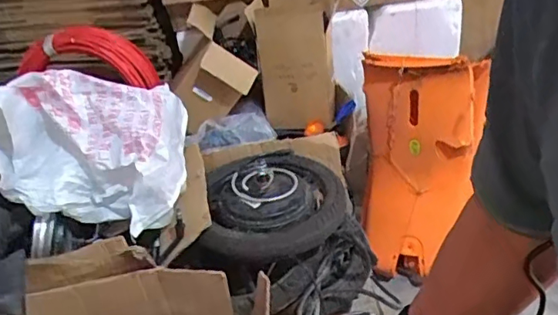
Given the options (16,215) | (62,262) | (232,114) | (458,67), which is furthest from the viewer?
(232,114)

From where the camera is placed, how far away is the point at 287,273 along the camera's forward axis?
1166mm

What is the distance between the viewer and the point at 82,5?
1.514m

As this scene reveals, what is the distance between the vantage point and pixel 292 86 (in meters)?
1.450

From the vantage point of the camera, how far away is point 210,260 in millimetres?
1139

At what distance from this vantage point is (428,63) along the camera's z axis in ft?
4.525

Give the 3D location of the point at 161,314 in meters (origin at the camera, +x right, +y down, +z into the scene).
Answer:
(-0.252, 0.336, 1.150)

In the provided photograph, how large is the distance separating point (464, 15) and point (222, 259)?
1.001 meters

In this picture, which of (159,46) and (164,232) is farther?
(159,46)

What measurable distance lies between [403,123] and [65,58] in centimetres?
92.1

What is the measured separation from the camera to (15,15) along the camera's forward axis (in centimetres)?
152.2

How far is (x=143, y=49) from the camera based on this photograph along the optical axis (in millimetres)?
1526

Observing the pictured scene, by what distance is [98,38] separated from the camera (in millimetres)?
1394

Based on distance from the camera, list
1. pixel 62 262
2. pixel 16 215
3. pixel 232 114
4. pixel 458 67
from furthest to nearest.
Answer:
pixel 232 114 → pixel 458 67 → pixel 16 215 → pixel 62 262

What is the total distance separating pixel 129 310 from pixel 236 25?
826mm

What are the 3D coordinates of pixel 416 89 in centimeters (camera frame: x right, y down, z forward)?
(35.7, -17.5, 139.5)

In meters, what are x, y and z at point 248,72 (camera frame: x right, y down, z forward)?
(-0.082, -0.228, 1.450)

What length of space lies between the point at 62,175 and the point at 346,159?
0.730m

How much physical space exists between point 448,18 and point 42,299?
124.9 centimetres

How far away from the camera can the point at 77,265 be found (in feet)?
3.446

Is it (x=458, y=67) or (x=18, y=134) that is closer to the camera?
(x=18, y=134)

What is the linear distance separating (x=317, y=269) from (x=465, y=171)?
1.720ft

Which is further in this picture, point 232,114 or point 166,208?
point 232,114
